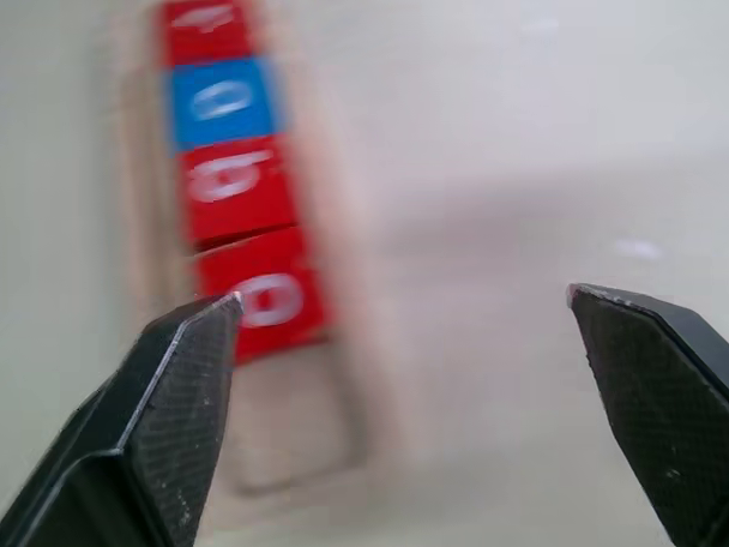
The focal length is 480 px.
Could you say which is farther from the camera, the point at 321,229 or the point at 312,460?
the point at 321,229

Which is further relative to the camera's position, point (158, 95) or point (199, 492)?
point (158, 95)

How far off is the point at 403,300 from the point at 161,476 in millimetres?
83

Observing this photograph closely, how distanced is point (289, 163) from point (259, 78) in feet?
0.11

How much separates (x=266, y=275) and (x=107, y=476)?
69mm

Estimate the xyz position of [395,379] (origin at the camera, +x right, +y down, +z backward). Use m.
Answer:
(0.008, 0.028, -0.123)

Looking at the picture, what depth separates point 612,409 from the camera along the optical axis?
0.09 meters

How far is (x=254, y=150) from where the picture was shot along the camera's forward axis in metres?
0.14

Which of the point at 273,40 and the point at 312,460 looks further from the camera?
the point at 273,40

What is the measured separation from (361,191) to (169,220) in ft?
0.19

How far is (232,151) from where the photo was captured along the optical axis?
5.32 inches

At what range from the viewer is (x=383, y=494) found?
110 mm

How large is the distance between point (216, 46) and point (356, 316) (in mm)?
99

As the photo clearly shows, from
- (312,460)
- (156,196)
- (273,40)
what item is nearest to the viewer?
(312,460)

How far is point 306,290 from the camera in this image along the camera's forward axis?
0.12 meters

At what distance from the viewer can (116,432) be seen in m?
0.06

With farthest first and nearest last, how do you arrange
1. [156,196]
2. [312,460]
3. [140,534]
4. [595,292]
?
[156,196] → [312,460] → [595,292] → [140,534]

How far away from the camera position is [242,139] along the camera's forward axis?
13.7 centimetres

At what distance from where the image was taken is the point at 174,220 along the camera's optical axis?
0.437ft

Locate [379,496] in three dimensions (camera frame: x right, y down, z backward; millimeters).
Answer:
(3, 52, -110)

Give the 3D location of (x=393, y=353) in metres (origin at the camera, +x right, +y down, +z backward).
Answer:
(0.008, 0.021, -0.126)

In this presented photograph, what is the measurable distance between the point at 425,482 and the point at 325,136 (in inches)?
4.13

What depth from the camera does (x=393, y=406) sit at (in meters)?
0.12
